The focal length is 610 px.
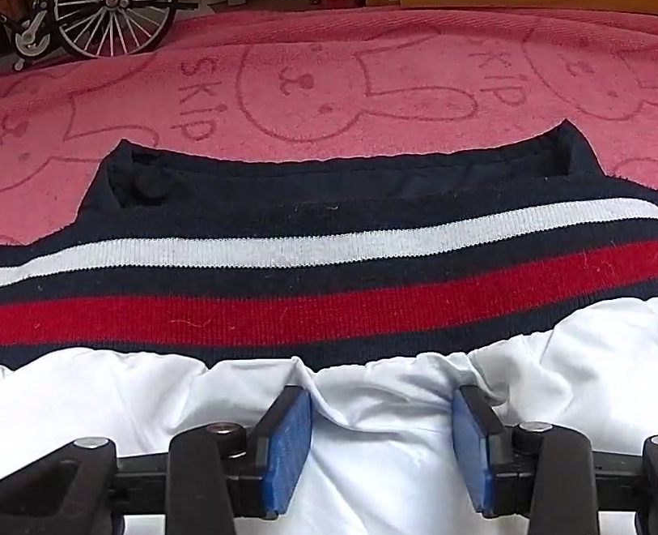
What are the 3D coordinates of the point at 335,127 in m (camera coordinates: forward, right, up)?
(0.243, 0.002, 0.057)

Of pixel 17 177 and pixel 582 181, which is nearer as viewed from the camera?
pixel 582 181

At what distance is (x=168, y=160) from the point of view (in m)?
0.20

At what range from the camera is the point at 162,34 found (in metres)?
0.28

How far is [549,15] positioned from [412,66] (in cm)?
8.6

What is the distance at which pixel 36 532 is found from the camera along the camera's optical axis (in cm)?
6.6

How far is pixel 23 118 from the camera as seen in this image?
252mm

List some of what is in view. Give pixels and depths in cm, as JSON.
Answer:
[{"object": "pink towel", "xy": [388, 74], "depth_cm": 26.0}]

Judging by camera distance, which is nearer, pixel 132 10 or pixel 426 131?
pixel 426 131

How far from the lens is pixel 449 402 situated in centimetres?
14.5

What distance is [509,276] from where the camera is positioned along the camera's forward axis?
15.2cm

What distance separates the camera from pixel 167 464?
0.296 ft

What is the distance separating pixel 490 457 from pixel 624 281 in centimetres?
7.2

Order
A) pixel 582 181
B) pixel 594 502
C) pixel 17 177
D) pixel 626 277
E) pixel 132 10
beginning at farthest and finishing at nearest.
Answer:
pixel 132 10 > pixel 17 177 > pixel 582 181 > pixel 626 277 > pixel 594 502

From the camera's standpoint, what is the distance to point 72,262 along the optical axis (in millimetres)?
159

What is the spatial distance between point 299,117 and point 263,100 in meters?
0.02

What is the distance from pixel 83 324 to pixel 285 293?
0.178 feet

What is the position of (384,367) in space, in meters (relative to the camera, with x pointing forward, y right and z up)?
(0.147, 0.013, -0.025)
